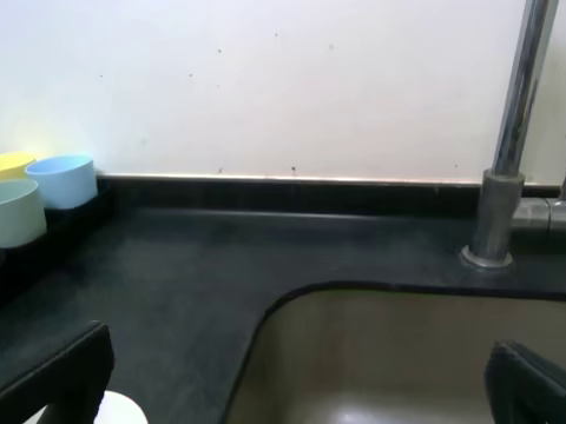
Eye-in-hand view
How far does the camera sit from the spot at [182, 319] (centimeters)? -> 34 cm
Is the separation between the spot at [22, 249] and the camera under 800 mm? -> Yes
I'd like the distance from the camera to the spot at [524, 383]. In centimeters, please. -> 8 cm
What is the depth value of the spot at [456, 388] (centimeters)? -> 37 cm
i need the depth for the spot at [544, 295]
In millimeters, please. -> 340 mm
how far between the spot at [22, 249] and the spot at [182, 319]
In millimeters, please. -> 188 mm
